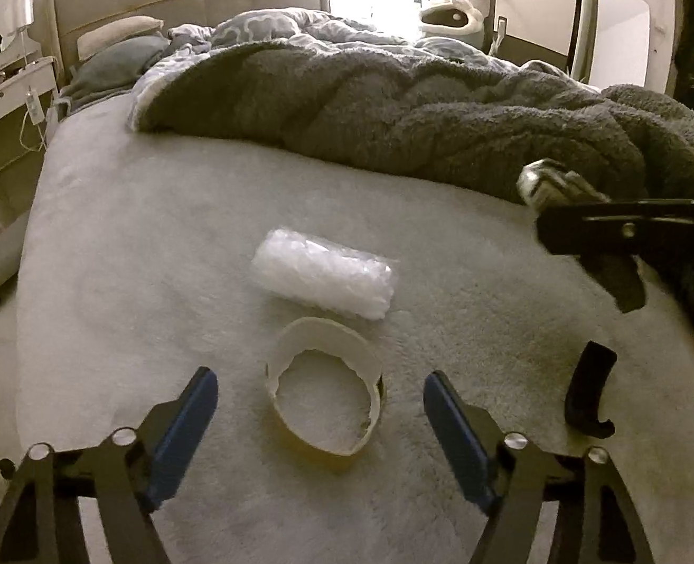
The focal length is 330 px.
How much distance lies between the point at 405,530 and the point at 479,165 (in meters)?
0.238

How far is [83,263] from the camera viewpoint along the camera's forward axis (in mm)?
177

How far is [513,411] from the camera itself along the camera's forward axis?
122mm

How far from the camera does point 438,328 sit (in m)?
0.153

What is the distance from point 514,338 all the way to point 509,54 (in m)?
1.990

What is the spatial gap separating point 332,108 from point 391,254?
0.145 meters

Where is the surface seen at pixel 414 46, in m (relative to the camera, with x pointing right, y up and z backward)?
(0.266, 0.851, -0.934)

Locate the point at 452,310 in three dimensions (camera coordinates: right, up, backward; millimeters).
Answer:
(54, -14, -161)

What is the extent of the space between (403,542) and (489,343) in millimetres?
99

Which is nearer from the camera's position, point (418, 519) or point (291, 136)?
point (418, 519)

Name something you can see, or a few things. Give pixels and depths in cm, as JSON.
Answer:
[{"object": "grey bed sheet", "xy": [162, 252], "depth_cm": 18.3}, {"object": "empty tape roll core", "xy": [326, 385], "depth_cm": 13.0}, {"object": "rumpled dark fleece blanket", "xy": [427, 111], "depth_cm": 23.4}]

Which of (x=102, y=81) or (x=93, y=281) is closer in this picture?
(x=93, y=281)

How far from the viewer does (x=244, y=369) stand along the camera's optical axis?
13.3 cm

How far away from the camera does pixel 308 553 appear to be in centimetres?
8.2

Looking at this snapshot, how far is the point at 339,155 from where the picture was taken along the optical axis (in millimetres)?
256

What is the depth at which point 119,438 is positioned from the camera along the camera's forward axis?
0.059 m

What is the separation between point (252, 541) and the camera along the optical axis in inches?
3.28

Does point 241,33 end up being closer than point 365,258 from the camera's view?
No
